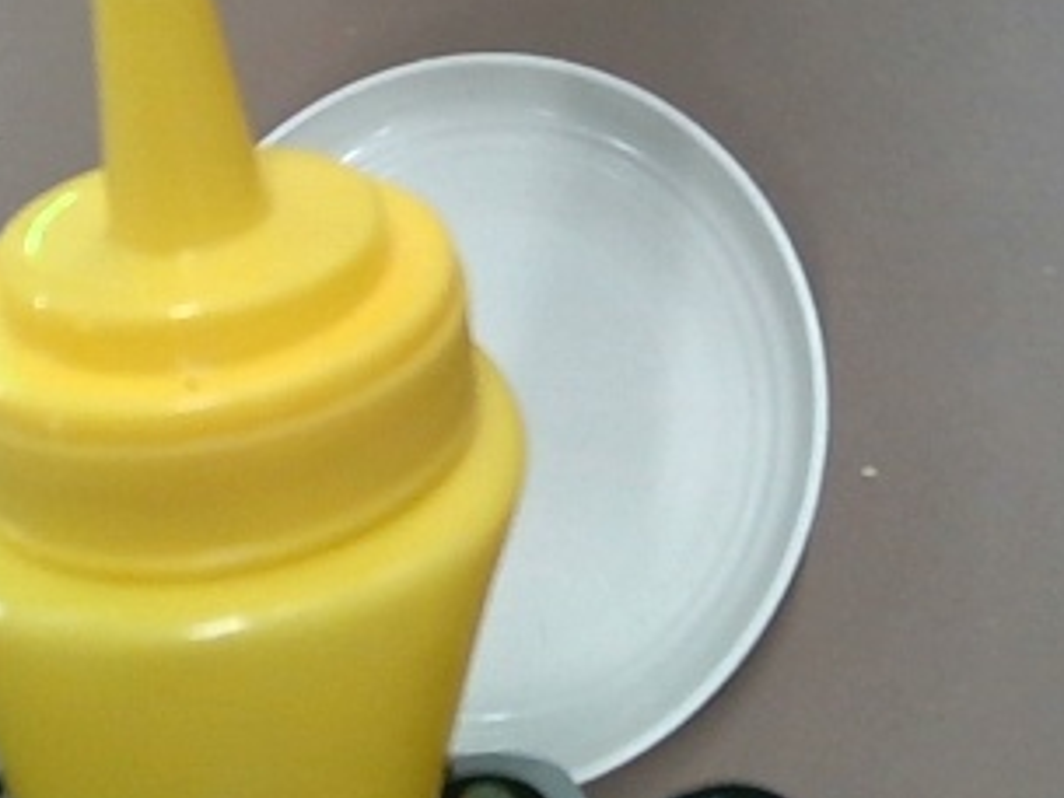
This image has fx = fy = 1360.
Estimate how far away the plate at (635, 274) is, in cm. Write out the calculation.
Real size ≈ 17.8 cm
Edges: (492, 58), (691, 711)
Size in the image = √((691 − 492)² + (711 − 58)²) = 683 px
Depth = focal length × real size / size in the image = 1360 × 17.8 / 683 = 35.4 cm
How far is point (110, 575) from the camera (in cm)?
8.9
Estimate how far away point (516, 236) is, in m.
0.38
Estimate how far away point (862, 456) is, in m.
0.34
